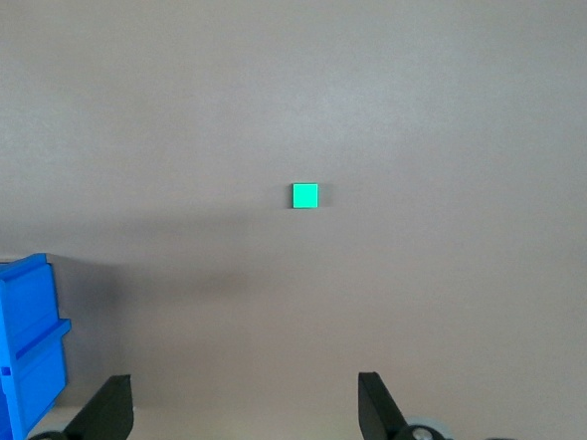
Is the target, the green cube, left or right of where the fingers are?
right
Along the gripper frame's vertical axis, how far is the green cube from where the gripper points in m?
0.081 up
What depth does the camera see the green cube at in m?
0.562
